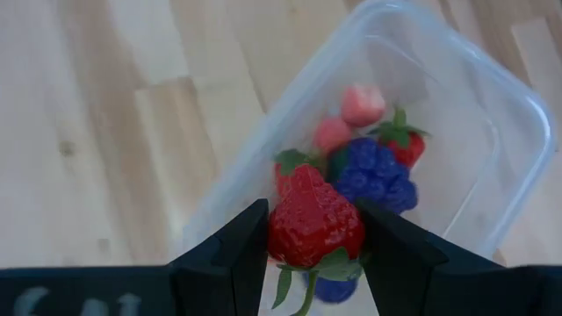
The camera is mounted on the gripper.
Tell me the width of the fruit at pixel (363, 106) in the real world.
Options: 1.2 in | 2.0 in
1.2 in
